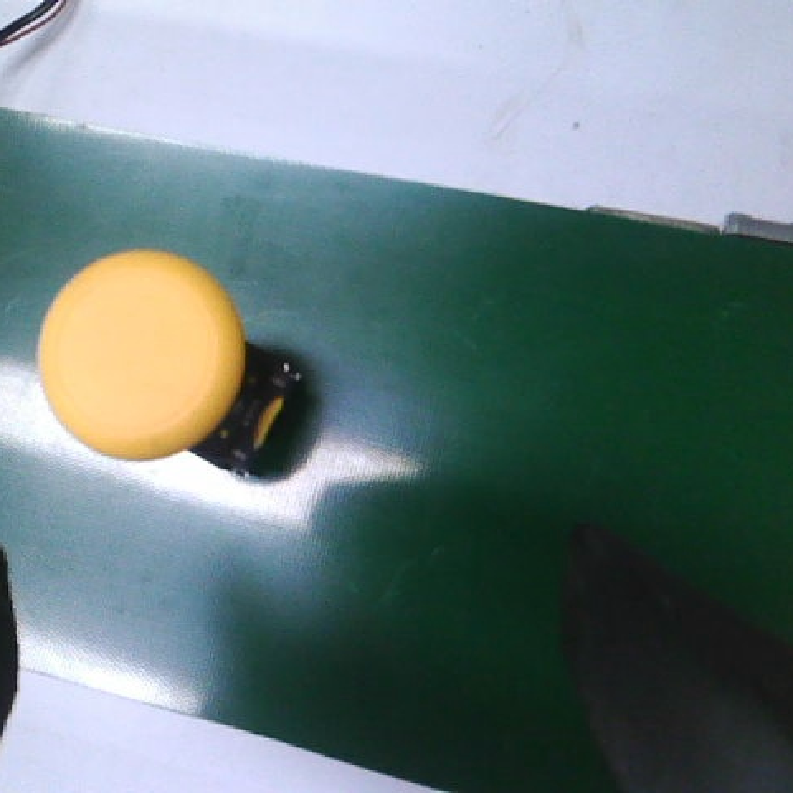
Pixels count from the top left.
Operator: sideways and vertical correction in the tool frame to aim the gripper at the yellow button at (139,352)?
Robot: left 28 mm, up 25 mm
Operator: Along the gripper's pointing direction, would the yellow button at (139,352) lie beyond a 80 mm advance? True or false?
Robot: false
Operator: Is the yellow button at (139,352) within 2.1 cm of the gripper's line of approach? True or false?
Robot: false
